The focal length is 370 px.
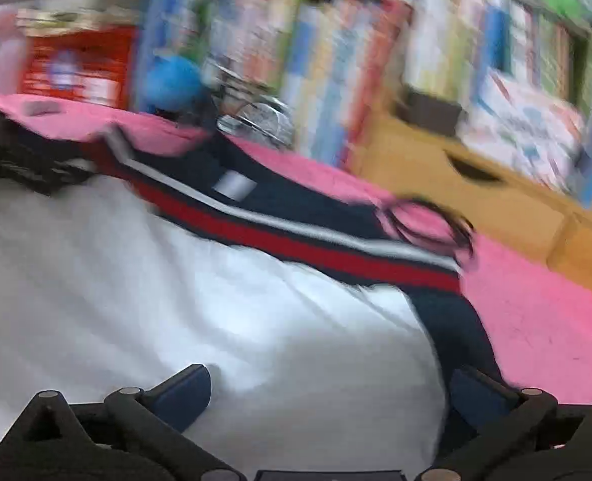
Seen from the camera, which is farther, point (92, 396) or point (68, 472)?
point (92, 396)

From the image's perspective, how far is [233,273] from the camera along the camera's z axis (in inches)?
8.01

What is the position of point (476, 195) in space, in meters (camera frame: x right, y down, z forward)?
(0.183, -0.049, 0.354)

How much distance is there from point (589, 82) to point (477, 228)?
0.229m

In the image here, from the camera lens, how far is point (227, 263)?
0.691 ft

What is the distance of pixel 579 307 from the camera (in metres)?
0.293

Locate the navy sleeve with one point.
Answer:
[455,321]

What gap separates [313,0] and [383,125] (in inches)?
7.51

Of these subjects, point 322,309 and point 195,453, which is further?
point 322,309

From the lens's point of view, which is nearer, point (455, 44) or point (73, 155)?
point (73, 155)

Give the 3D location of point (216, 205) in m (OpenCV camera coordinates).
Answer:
(-0.056, -0.025, 0.260)

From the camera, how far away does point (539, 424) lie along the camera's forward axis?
0.062m

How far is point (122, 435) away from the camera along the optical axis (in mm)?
70

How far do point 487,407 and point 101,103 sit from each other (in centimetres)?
64.7

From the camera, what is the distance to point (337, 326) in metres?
0.170

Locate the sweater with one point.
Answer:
(173, 286)

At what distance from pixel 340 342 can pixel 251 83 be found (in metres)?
0.405

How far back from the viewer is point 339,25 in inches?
15.81

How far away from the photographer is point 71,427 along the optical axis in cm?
6.3
